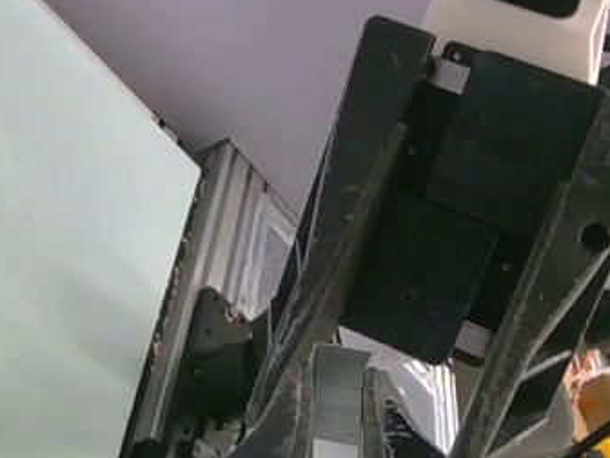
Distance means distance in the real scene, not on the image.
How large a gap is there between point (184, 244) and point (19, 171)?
0.565 feet

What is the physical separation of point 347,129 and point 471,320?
0.065 m

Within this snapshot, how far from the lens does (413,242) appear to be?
204mm

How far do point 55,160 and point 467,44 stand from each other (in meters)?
0.402

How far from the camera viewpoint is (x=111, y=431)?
503 mm

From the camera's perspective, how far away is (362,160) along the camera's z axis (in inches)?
7.65

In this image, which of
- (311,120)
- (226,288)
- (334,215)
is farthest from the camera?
(311,120)

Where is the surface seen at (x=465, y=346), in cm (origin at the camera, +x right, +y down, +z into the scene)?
(4.6, 3.3, 20.1)

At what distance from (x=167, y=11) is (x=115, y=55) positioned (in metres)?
0.072

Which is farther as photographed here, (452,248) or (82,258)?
(82,258)

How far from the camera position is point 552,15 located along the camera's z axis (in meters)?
0.206

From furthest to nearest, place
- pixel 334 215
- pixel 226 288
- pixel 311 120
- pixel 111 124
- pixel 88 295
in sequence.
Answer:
pixel 311 120 > pixel 226 288 > pixel 111 124 > pixel 88 295 > pixel 334 215

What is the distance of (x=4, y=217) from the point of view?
0.486 metres

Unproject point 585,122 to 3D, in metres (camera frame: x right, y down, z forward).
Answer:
(0.076, -0.029, 0.187)

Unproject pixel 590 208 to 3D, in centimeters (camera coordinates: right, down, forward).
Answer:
(7.3, -0.5, 17.8)

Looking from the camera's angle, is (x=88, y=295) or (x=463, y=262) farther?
(x=88, y=295)

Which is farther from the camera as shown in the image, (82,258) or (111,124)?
(111,124)

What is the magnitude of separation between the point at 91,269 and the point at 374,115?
386mm

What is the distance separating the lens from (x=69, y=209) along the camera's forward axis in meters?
0.537

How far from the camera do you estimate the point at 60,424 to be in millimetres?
472

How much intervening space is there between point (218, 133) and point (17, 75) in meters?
0.233

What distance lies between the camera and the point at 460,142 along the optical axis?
198mm

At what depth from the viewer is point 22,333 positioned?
471mm
